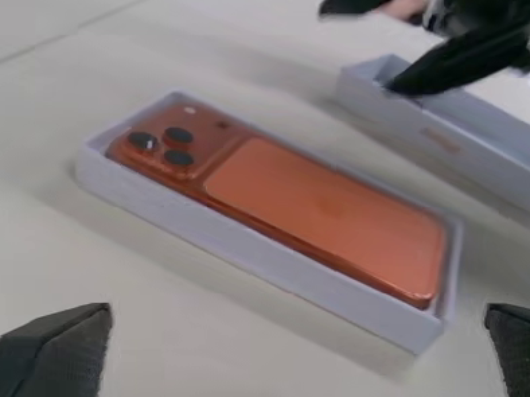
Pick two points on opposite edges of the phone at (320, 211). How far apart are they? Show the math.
Real size ≈ 15.4 cm
Endpoints: (135, 123), (441, 269)
Size in the image = √((441 - 135)² + (269 - 123)²) = 339 px
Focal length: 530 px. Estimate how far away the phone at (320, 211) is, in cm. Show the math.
Distance from the camera = focal length × real size / size in the image = 530 × 15.4 / 339 = 24.1 cm
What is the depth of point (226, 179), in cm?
23.4
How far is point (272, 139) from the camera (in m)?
0.278
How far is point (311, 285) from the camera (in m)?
0.217
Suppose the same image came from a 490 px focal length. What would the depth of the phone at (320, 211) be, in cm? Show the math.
Distance from the camera = focal length × real size / size in the image = 490 × 15.4 / 339 = 22.3 cm
